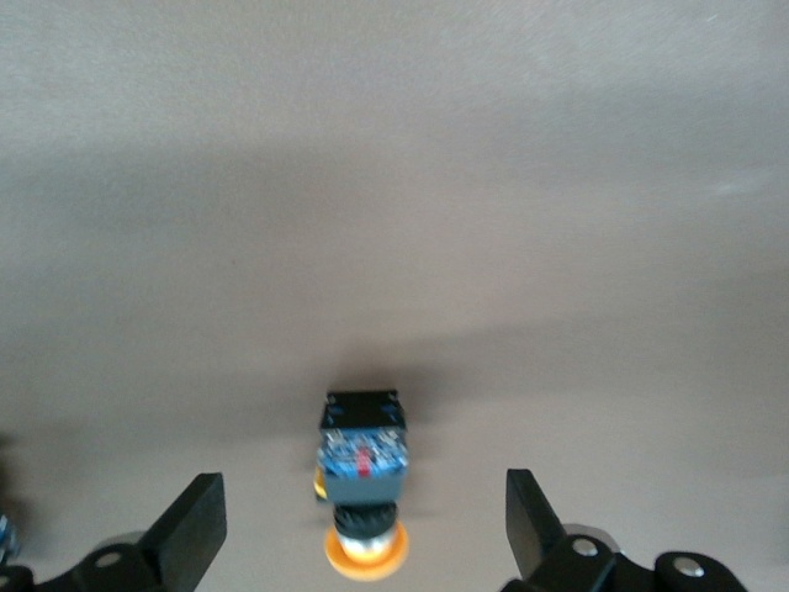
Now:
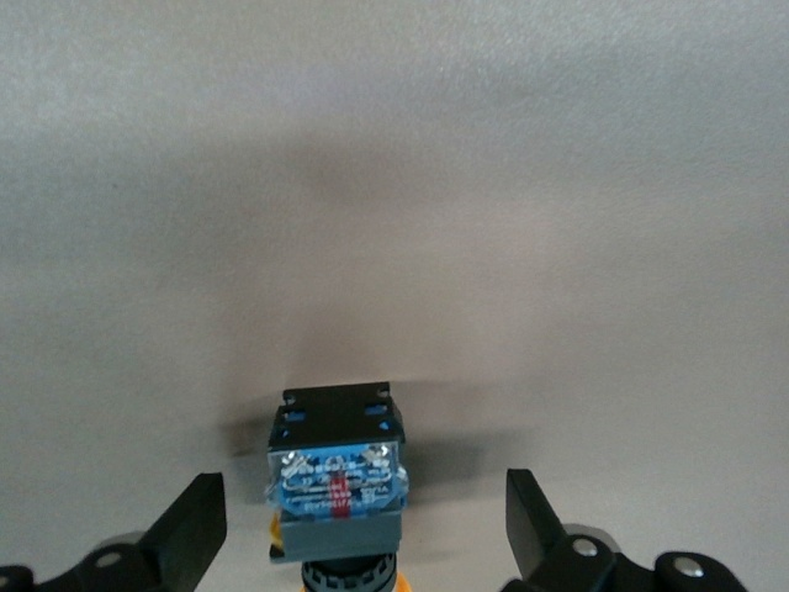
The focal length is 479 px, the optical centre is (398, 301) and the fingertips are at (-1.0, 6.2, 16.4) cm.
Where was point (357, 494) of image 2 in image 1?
[375, 462]
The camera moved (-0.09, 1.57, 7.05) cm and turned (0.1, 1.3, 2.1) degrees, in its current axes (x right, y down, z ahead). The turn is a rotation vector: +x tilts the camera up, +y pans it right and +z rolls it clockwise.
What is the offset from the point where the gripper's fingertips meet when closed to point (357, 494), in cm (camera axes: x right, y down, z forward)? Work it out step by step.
In image 1: (375, 462)
Lens distortion: small
With the camera's turn undone = (375, 462) rotated by (-0.1, -1.3, -2.1) degrees = (370, 464)
Disparity in y = 464 − 494 = -30 px
Pixels from centre = 464 − 301 = 163 px
Depth = (focal length × move down − pixels from centre × move ahead) / disparity = (479 × 1.57 − 163 × 7.05) / (-30) = (752.03 − 1149.15) / (-30) = -397.12 / (-30) = 13.2 cm
Right of the camera = (x − centre x) × depth / focal length = (357 − 398) × 13.2 / 479 = -1.1 cm
Down from the camera = (y − centre y) × depth / focal length = (494 − 301) × 13.2 / 479 = 5.3 cm
From the fingertips = (right, down, depth) − fingertips = (-1.1, 5.3, 13.2) − (-1.0, 6.2, 16.4) = (-0.1, -0.9, -3.2) cm
Would the fingertips close on that exact spot? maybe
